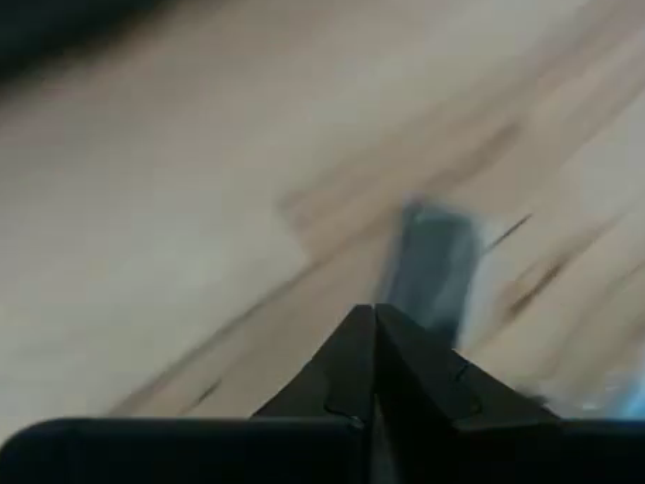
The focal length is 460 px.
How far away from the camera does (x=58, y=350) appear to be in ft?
0.430

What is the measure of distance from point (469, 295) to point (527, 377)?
33 mm

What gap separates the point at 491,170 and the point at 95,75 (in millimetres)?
132

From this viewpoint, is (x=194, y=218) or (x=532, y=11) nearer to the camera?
(x=194, y=218)

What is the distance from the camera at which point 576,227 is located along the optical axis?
156 mm

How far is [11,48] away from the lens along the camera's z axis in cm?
13.4

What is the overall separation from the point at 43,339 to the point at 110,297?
2.1 cm

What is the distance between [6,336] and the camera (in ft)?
0.426

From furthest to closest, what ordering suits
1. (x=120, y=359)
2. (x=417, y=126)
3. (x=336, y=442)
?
(x=417, y=126), (x=120, y=359), (x=336, y=442)

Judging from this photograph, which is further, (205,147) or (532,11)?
(532,11)

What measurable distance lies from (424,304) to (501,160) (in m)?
0.057

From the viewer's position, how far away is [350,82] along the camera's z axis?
0.153m

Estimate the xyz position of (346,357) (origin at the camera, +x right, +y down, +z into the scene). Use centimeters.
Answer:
(0.4, 1.9, 7.4)

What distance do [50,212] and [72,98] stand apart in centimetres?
3.6

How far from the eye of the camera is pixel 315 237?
145 millimetres

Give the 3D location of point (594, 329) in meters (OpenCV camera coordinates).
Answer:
(0.093, 0.030, 0.152)

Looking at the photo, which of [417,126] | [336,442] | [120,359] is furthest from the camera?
[417,126]

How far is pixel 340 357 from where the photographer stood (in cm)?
7.4

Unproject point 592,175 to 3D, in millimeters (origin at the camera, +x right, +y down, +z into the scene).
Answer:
(97, -24, 160)

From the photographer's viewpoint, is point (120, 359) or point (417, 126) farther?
point (417, 126)

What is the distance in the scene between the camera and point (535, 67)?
16.3 centimetres

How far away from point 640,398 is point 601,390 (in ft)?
0.048

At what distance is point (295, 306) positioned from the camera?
14.1 centimetres
